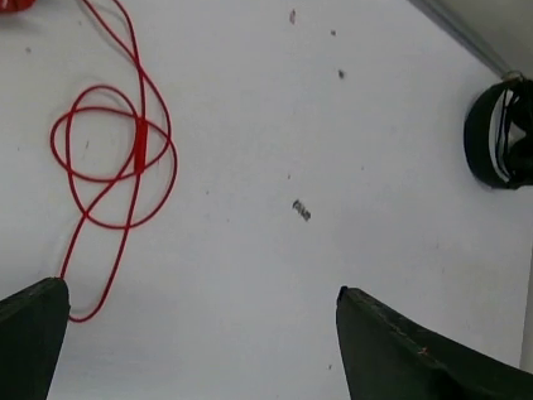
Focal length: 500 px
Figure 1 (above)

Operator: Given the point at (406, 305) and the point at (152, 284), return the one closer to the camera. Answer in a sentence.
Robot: The point at (152, 284) is closer.
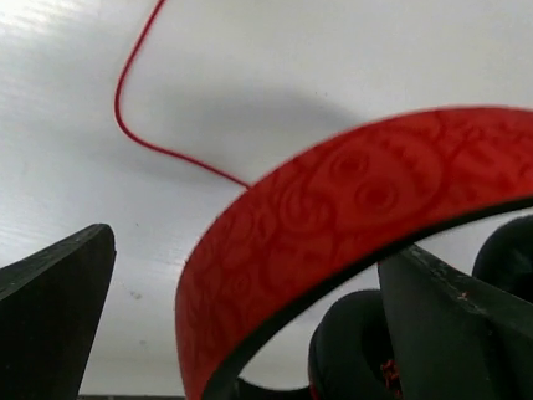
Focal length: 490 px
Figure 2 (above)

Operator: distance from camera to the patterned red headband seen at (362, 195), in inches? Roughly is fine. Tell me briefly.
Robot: Depth: 4 inches.
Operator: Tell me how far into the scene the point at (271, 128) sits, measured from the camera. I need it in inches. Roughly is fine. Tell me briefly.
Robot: 14 inches or so.
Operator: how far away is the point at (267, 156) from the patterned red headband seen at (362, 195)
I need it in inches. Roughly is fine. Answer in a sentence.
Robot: It comes to 10 inches.
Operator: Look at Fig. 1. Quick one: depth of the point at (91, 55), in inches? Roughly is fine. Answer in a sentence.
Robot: That's 15 inches.
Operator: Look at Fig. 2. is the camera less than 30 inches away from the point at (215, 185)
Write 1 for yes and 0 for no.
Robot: 1
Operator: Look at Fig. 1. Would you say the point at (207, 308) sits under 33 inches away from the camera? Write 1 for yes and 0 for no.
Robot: 1
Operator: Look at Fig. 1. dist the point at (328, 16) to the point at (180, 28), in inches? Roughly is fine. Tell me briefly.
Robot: Close to 8 inches.
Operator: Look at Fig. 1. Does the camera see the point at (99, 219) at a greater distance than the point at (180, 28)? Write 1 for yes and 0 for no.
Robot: 0
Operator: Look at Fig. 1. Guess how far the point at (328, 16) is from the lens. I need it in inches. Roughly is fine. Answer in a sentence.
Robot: The point at (328, 16) sits about 23 inches away.
